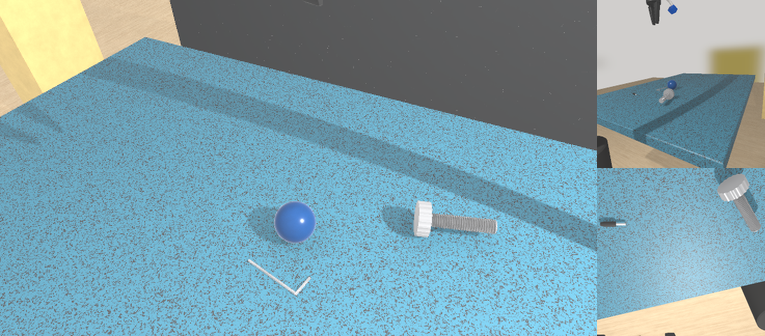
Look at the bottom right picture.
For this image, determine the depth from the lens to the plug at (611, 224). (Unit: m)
0.45 m
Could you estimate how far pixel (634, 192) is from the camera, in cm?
43 cm
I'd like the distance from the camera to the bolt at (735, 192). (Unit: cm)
40 cm
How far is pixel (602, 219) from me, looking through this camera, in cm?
46 cm
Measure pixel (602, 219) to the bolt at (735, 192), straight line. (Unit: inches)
9 in
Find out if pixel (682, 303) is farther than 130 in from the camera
no
